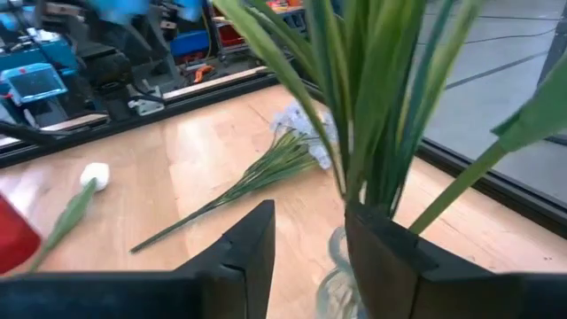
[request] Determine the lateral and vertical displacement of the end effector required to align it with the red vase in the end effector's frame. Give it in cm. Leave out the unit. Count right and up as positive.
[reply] -30.6, -13.8
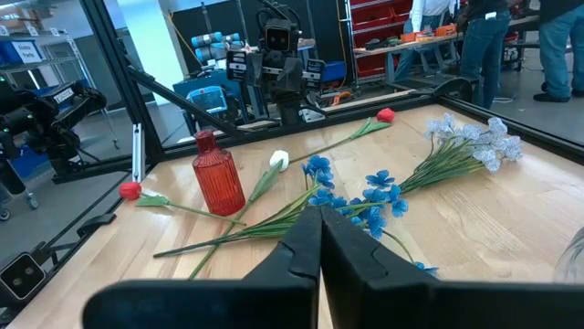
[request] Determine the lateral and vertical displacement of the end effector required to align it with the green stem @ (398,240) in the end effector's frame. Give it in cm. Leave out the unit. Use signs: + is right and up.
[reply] +10.8, -13.8
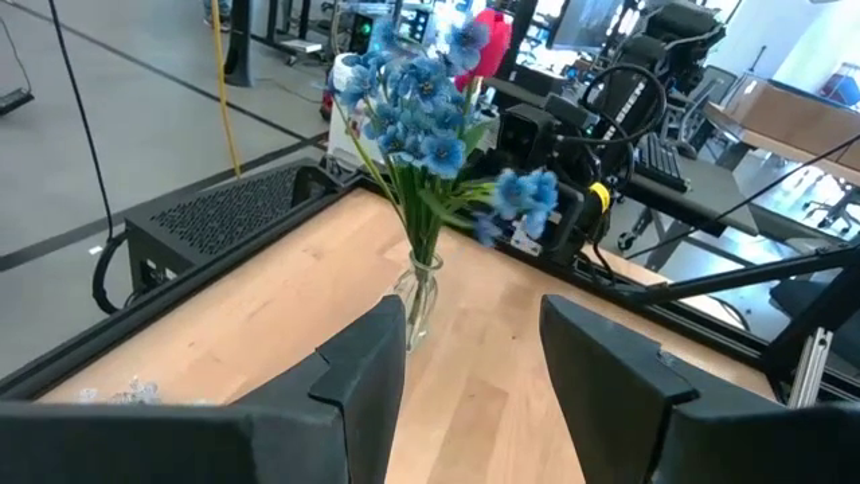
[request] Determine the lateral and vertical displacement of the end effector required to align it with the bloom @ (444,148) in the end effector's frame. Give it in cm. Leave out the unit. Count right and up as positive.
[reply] -0.3, +1.2
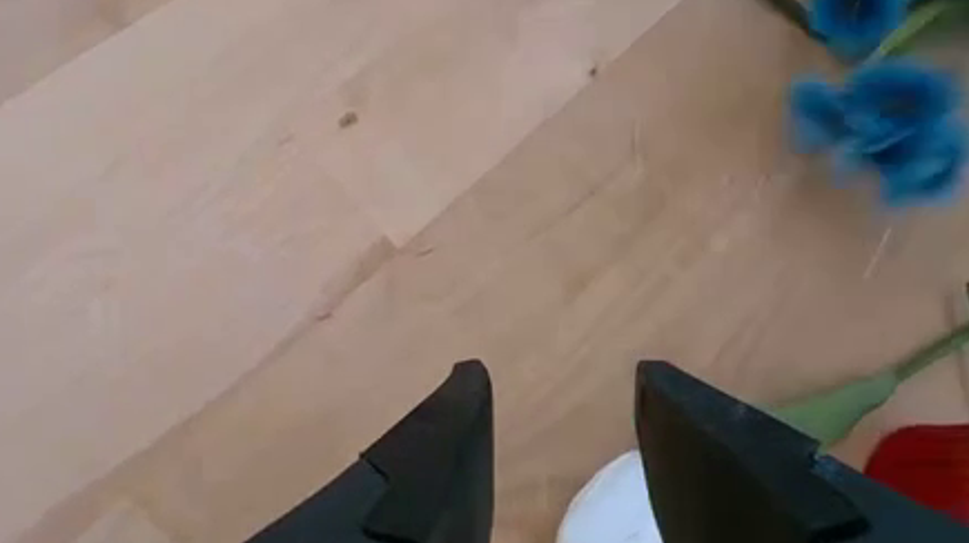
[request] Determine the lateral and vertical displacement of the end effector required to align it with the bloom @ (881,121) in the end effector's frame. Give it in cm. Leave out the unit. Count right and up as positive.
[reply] +13.0, +2.0
